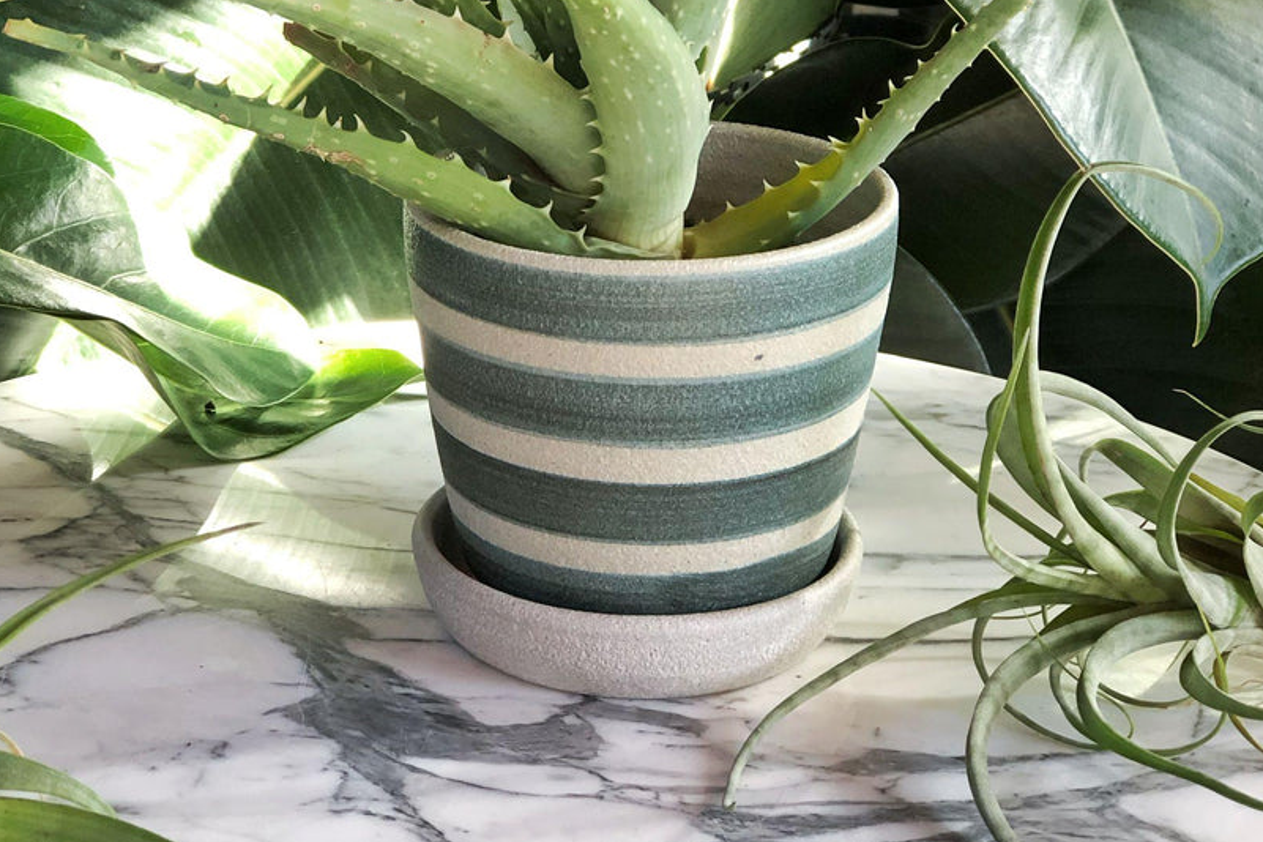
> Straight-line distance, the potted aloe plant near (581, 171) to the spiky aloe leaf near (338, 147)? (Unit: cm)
7cm
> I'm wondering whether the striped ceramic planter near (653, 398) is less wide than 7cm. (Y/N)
N
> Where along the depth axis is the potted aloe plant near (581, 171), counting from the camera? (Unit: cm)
68cm
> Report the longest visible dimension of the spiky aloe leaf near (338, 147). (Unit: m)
0.16m
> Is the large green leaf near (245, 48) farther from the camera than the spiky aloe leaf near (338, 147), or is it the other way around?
the large green leaf
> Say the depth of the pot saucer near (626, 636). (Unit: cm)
68cm
